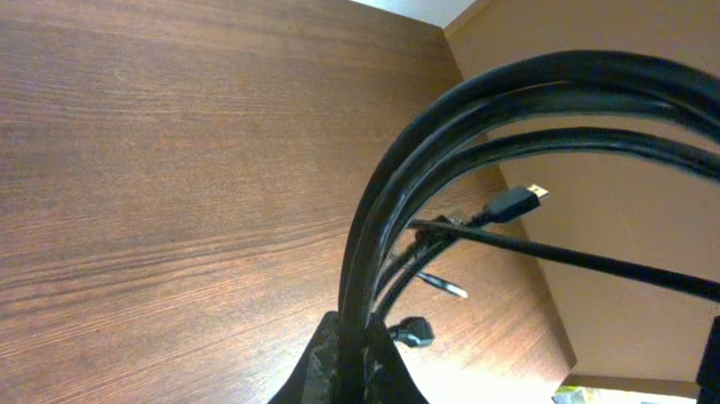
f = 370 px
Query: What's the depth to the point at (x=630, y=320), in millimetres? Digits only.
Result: 683
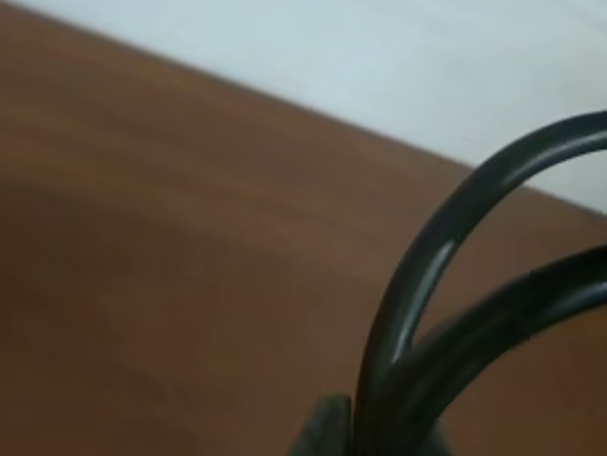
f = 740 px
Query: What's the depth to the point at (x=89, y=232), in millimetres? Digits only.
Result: 489
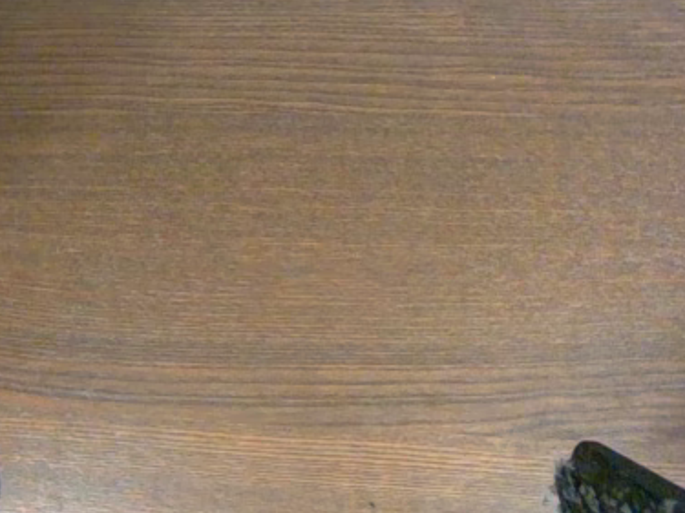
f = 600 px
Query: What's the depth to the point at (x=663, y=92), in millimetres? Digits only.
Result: 334
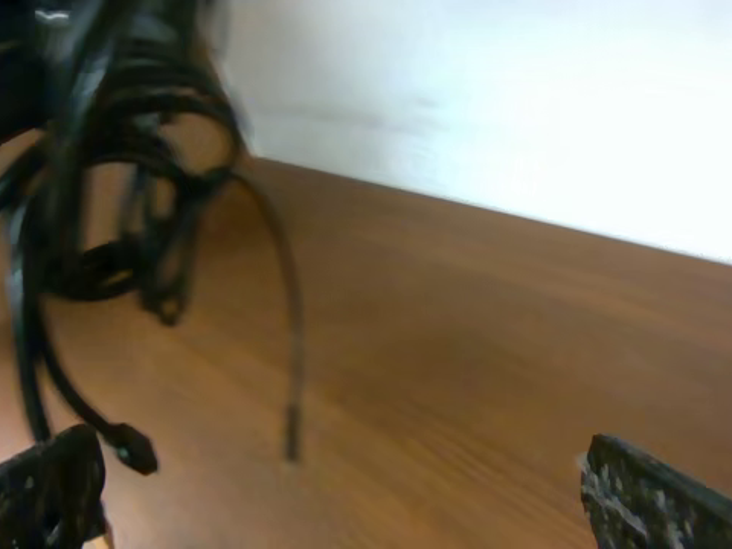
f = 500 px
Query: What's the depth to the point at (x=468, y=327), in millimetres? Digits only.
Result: 618
